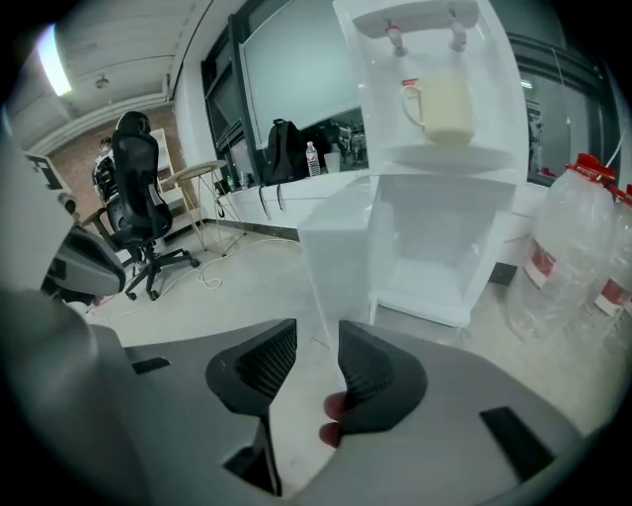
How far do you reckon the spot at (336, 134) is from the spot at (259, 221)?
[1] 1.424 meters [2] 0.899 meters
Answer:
[2]
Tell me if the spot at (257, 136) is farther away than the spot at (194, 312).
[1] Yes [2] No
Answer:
[1]
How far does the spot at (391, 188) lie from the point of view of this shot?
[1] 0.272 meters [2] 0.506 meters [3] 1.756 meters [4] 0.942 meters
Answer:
[1]
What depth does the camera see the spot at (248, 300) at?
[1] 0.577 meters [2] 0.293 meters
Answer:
[1]
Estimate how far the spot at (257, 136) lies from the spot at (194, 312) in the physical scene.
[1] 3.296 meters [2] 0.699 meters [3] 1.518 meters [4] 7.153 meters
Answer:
[3]
